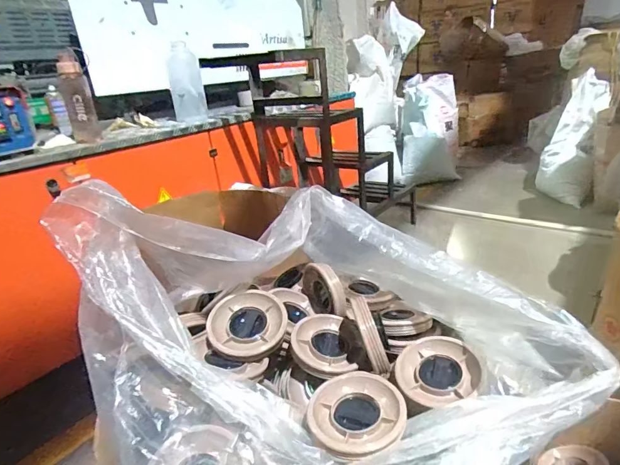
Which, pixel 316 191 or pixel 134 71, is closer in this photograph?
pixel 316 191

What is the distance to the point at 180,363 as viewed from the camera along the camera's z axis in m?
0.537

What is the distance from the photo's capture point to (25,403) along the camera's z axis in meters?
1.475

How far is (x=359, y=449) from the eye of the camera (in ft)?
1.632

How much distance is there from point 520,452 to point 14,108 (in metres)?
1.372

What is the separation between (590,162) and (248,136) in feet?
6.683

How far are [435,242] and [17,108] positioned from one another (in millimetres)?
2188

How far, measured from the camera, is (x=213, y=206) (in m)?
1.677

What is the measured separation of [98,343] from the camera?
0.599 m

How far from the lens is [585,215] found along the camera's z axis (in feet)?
7.784

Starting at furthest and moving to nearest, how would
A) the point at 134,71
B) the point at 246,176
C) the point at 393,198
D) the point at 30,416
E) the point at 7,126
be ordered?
the point at 393,198 > the point at 246,176 > the point at 134,71 > the point at 30,416 > the point at 7,126

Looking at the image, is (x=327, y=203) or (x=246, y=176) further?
(x=246, y=176)

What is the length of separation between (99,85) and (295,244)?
1.311m

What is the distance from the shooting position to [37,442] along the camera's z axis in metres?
1.474

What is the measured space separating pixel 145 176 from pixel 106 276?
108.7cm

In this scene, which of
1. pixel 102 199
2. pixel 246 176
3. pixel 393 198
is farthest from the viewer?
pixel 393 198

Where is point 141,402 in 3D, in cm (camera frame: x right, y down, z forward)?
(-21.7, 22.0, 54.7)

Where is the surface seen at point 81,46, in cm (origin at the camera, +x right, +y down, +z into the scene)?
(-81.3, -66.6, 153.1)

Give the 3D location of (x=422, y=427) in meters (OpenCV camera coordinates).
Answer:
(0.139, 0.238, 0.496)

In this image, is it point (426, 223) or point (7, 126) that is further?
point (426, 223)

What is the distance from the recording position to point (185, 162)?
5.463 feet

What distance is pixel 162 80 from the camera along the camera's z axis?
1.782m

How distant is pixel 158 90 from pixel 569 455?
1.853 meters
